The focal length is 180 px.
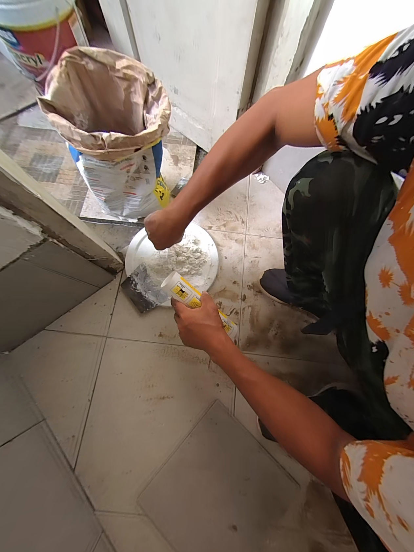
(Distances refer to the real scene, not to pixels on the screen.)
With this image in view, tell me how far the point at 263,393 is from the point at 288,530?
509 millimetres

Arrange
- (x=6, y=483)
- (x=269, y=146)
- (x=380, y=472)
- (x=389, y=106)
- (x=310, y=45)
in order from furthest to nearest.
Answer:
(x=310, y=45) → (x=6, y=483) → (x=269, y=146) → (x=380, y=472) → (x=389, y=106)

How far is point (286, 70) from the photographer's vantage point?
0.46m

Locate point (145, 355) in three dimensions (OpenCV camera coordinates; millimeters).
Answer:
(-187, 241, 558)

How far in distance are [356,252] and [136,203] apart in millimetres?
600

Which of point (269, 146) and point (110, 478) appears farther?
point (110, 478)

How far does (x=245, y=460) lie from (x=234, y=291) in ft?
1.52

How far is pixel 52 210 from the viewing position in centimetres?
31.8

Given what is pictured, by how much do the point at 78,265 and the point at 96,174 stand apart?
0.792ft

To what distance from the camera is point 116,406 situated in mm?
523

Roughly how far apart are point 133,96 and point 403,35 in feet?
1.58

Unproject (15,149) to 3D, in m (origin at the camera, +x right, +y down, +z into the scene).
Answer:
(-0.866, -0.570, 0.835)

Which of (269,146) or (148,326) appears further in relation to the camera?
(148,326)

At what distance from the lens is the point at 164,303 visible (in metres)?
0.58

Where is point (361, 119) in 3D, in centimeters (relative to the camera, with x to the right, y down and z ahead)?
(15.7, -15.8, 18.8)

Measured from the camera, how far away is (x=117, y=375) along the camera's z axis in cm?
53.9

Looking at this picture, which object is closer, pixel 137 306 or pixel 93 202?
pixel 137 306

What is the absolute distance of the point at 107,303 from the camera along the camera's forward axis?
0.59 metres

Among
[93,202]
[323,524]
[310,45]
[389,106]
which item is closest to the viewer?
[389,106]

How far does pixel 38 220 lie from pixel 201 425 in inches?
24.25

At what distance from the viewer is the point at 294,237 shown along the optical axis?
338 millimetres

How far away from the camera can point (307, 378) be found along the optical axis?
1.879 ft

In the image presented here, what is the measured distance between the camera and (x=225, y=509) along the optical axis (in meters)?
0.47
